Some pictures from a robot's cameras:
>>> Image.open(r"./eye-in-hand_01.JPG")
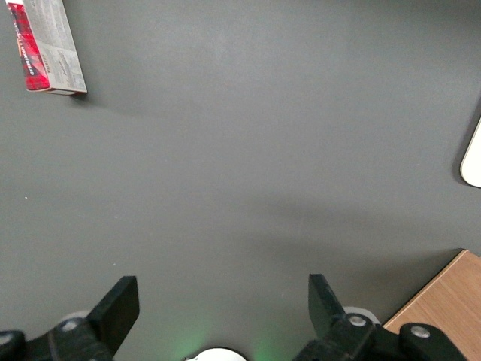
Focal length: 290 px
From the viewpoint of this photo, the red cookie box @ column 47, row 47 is 470 millimeters away.
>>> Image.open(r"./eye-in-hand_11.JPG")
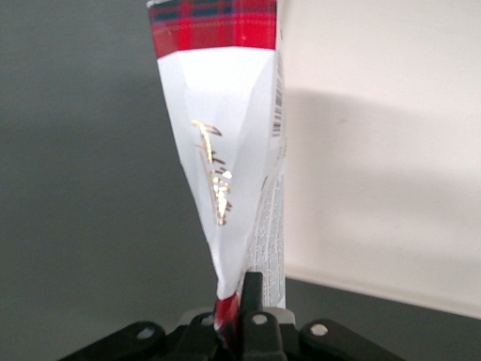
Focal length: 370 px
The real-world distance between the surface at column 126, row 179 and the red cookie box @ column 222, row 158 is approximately 223 millimeters.
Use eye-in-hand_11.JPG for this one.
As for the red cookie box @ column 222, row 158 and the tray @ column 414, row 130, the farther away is the tray.
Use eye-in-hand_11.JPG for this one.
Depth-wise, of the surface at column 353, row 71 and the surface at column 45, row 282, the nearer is the surface at column 353, row 71.
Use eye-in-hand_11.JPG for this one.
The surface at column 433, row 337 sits 309 millimeters from the camera.
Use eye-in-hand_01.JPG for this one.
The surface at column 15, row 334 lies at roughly 99 millimeters from the camera.
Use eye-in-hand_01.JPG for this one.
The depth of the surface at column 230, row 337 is 654 millimeters.
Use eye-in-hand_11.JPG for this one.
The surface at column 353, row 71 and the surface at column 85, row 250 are 279 millimeters apart.
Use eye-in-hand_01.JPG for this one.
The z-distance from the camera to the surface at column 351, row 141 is 533 millimeters.
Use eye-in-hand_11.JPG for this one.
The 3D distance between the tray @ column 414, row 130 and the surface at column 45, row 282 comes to 354 millimeters.
